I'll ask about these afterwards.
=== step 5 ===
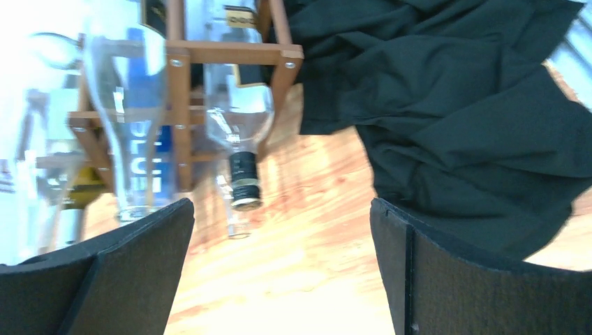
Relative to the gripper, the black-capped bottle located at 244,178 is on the left.
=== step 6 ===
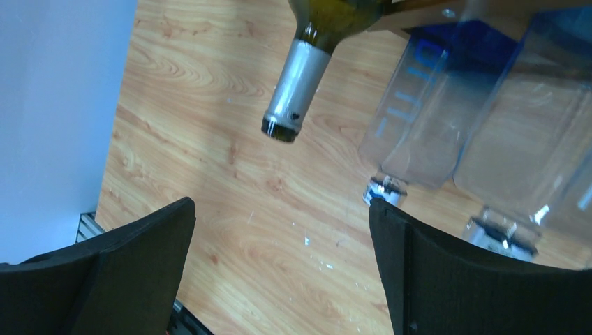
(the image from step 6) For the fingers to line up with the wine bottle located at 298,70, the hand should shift 0.009 m right.
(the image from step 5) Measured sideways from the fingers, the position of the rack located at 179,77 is 0.103 m left.
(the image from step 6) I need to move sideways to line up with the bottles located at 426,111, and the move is 0.115 m right.
